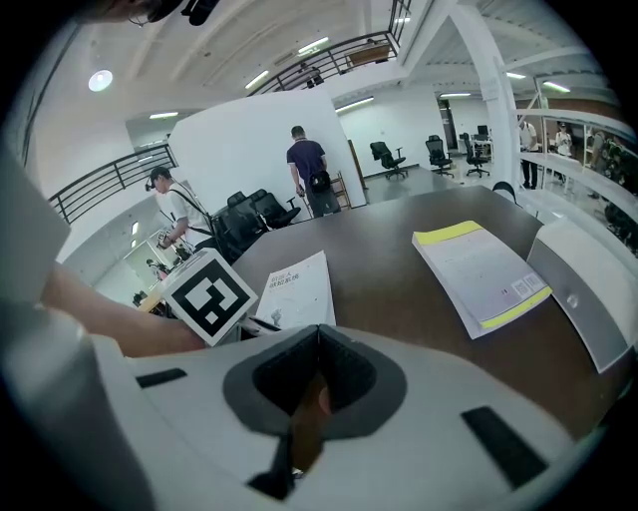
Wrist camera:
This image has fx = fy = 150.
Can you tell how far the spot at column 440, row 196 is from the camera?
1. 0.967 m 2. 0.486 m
2.
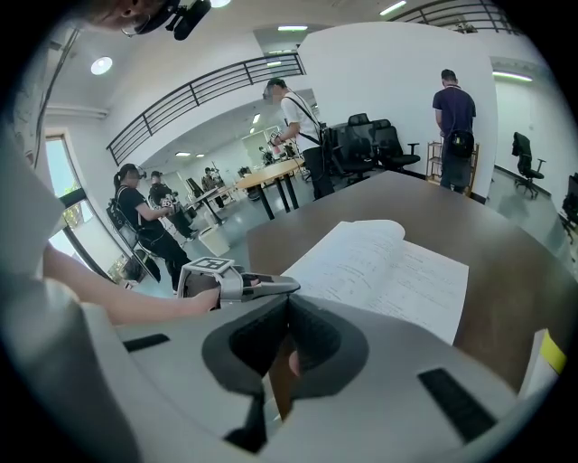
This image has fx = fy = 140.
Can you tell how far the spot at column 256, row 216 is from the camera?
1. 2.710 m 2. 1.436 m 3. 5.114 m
1.
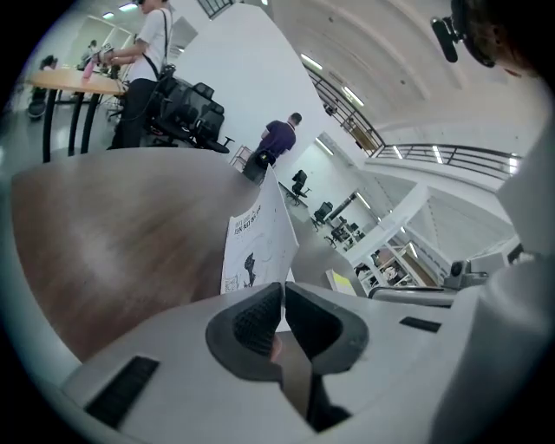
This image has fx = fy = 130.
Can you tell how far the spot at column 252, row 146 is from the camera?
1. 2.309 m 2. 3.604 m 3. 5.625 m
1.
